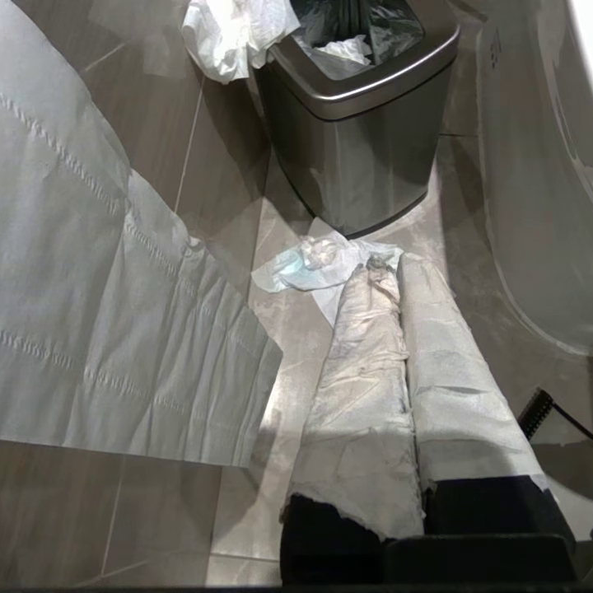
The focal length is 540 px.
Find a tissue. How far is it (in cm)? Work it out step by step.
Pixel: (233, 27)
Edges: (184, 41), (277, 41)
Size in pixels = 277 - 184 = 93 px
Real size ≈ 8.9 cm
Distance from the camera = focal length · real size / size in pixels = 540 · 8.9 / 93 = 51.7 cm
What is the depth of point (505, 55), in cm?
66.7
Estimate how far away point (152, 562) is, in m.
0.49
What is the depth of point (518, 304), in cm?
73.3
